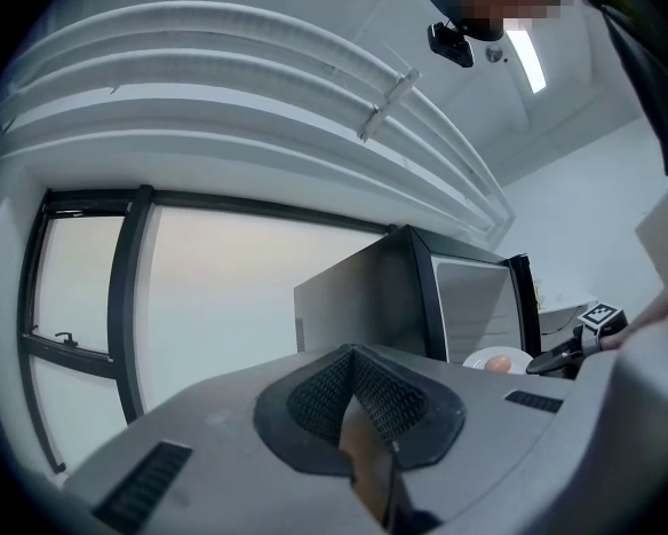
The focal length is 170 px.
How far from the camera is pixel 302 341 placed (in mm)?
338

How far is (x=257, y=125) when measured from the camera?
66.2 cm

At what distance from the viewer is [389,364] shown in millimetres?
81

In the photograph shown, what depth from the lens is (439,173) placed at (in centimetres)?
100.5

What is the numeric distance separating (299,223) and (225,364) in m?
0.859

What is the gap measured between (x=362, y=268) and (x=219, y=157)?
0.825 meters

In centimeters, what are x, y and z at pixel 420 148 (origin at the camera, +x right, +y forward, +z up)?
(49.6, 81.5, 70.0)

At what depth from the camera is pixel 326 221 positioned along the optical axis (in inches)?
43.92

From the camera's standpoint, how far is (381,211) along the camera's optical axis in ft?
3.762

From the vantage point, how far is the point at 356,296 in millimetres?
173

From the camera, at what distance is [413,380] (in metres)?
0.064

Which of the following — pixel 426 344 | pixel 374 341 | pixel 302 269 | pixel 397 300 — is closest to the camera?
pixel 426 344

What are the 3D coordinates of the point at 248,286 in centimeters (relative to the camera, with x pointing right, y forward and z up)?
(-43.1, 83.6, -9.9)

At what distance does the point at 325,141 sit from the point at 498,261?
3.090ft

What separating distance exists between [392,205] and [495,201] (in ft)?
5.448

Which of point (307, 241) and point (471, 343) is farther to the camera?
point (307, 241)

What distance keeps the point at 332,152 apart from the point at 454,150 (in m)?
0.768

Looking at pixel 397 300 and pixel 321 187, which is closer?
pixel 397 300

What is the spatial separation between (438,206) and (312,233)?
115.2 cm

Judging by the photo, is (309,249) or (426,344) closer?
(426,344)

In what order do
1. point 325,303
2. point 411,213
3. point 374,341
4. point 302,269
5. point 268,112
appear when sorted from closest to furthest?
point 374,341 < point 325,303 < point 268,112 < point 302,269 < point 411,213

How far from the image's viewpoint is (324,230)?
1.121 meters

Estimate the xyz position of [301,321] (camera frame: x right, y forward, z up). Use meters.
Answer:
(-0.067, 0.344, -0.109)
